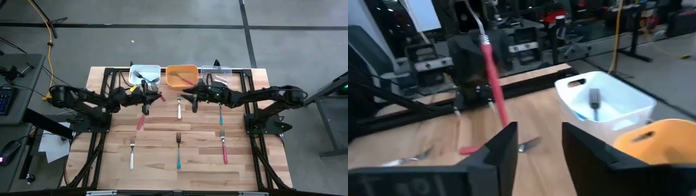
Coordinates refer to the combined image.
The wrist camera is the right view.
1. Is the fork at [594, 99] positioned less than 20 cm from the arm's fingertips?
no
